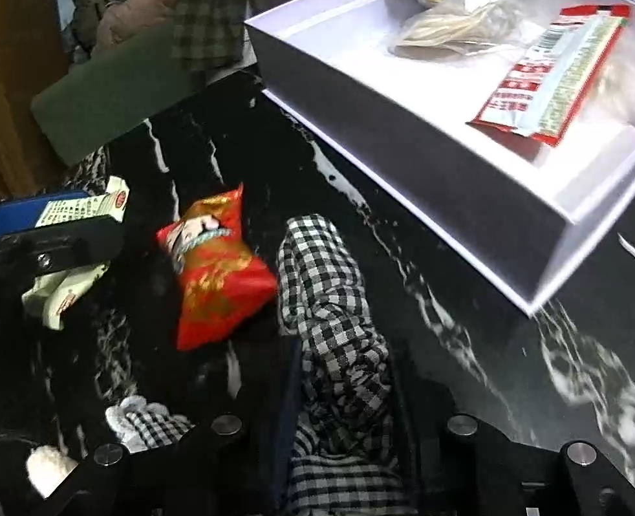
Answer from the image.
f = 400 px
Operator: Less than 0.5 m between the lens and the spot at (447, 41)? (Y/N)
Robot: Y
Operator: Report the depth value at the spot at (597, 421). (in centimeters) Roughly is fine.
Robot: around 11 cm
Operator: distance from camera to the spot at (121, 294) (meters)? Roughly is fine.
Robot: around 0.19 m
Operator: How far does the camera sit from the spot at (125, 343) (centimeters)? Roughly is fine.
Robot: around 18 cm
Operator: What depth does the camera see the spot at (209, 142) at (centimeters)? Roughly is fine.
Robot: around 25 cm
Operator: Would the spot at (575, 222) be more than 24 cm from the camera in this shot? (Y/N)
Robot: N
